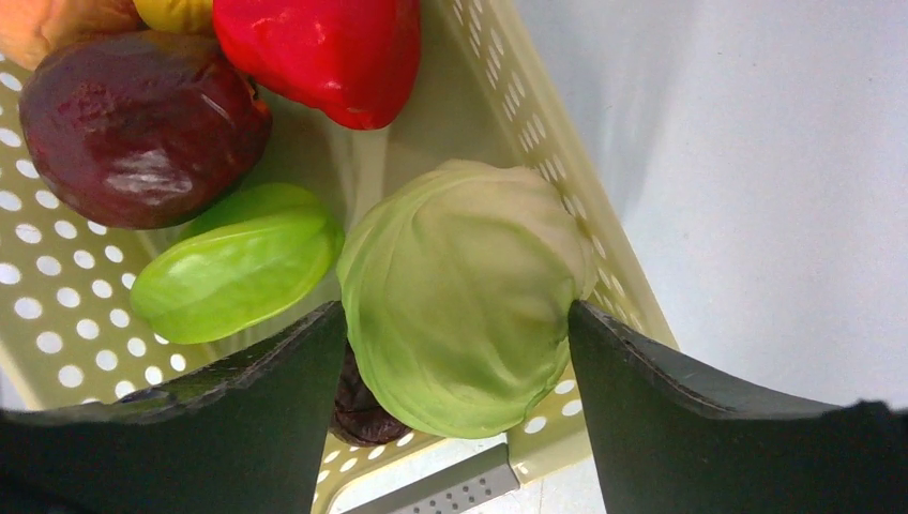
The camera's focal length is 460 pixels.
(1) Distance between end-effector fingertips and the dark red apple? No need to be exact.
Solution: 130 mm
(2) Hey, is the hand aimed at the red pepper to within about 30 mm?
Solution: no
